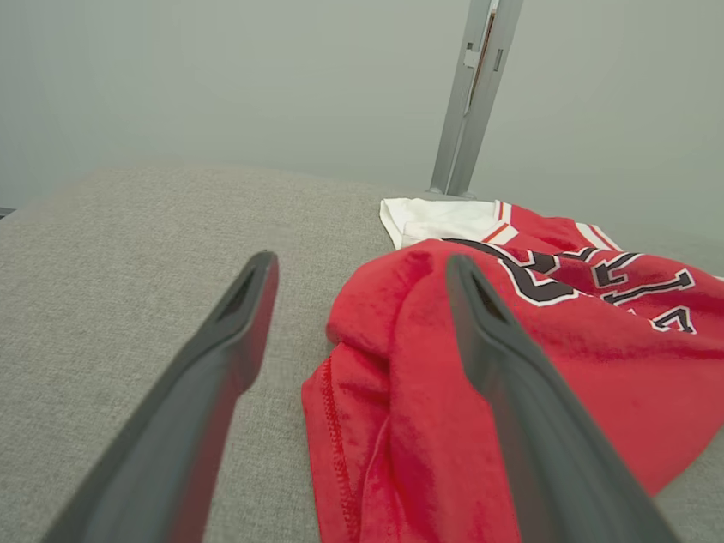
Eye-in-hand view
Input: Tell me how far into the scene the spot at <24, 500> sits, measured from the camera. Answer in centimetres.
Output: roughly 17.5 cm
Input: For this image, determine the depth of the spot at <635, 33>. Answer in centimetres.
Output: roughly 65.0 cm
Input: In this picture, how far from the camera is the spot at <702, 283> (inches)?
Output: roughly 11.1 in
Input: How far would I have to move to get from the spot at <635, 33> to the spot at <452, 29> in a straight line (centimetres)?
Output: roughly 29.4 cm
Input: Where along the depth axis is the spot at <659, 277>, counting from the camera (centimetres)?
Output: roughly 28.1 cm
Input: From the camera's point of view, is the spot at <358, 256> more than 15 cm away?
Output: yep
